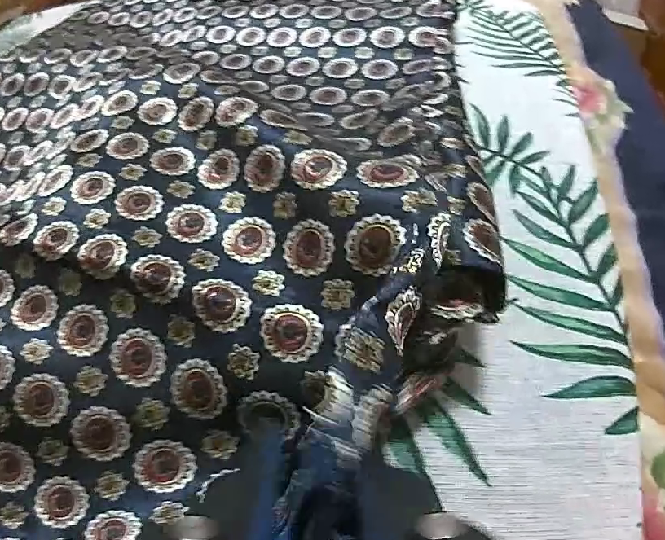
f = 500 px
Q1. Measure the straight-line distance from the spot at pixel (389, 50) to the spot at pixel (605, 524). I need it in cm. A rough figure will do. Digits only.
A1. 22

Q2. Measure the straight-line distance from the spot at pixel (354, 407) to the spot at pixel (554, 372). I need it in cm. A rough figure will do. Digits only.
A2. 7

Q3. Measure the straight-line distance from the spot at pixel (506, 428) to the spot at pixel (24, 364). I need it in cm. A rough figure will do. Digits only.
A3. 14

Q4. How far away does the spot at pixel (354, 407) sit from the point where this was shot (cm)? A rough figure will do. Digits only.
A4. 11

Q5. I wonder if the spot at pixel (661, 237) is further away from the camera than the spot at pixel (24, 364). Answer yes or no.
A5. yes

